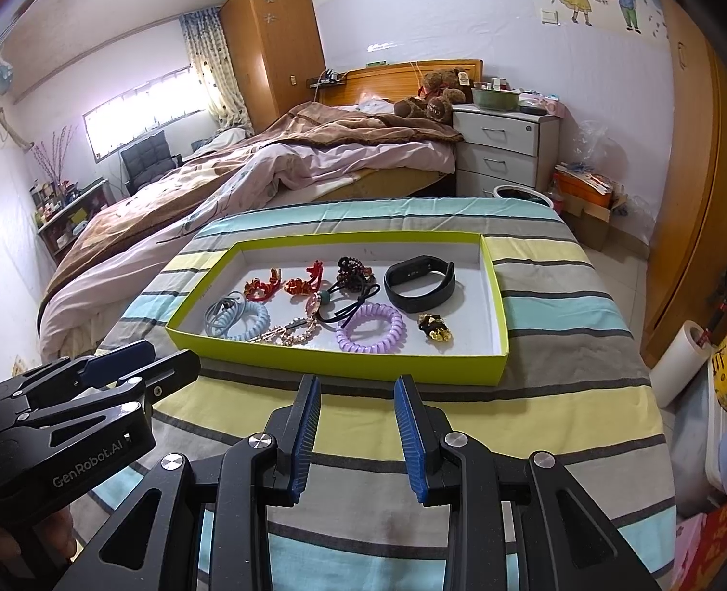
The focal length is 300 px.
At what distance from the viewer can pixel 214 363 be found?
23.0 cm

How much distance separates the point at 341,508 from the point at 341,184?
3.063 ft

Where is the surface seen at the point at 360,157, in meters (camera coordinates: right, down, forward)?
(-0.008, -0.489, 0.968)

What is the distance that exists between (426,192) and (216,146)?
2017 mm

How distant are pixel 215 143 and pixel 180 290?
8.394 ft

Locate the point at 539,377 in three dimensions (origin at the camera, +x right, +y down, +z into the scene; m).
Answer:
(0.126, 0.057, 0.178)

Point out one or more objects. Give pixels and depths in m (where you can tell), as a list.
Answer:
- lime-green tray [338,365]: 0.194 m
- paper roll [680,362]
- purple coil band [369,334]
- blue coil band [249,321]
- black wristband [420,285]
- small gold charm [434,330]: 0.215 m

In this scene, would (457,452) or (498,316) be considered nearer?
(457,452)

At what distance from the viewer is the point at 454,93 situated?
3.588ft

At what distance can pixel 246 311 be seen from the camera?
10.76 inches

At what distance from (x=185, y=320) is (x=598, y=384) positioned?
0.362m

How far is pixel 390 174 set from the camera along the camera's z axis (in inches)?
41.11

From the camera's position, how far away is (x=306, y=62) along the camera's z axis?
74.69 inches

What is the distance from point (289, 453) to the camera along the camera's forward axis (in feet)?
0.239

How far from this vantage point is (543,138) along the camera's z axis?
0.916 metres

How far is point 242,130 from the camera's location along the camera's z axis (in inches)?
90.41

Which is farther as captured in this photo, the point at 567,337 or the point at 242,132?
the point at 242,132

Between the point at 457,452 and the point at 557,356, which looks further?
the point at 557,356
